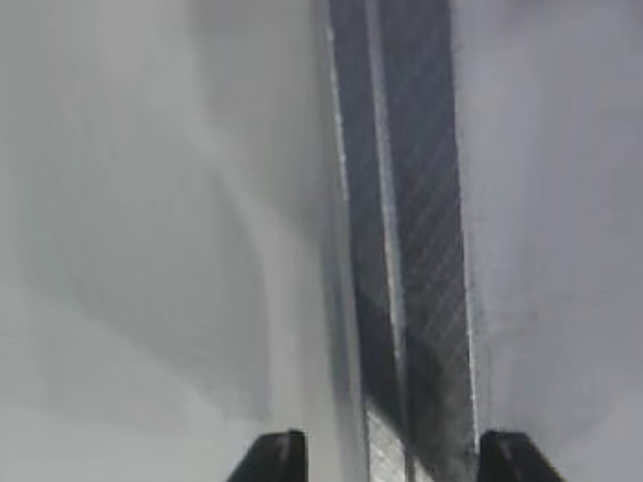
How far into the scene is point [407, 117], counting from the camera? Use a full sentence. The range from the camera to point [407, 117] is 123 millimeters.
How far into the scene is point [106, 427], counting from the camera? Use a full sentence. The range from the camera to point [106, 427] is 130 millimeters.
How far into the scene is point [412, 477], counting from the camera? Use a full sentence. The range from the camera to point [412, 477] is 133 millimeters.
How far into the scene is point [274, 0], counting from the camera? Use a full sentence. The range from the camera to point [274, 0] is 118 millimeters.
How far into the scene is point [80, 74], counting from the camera? Use a full sentence. The range from the camera to point [80, 74] is 118 millimeters.
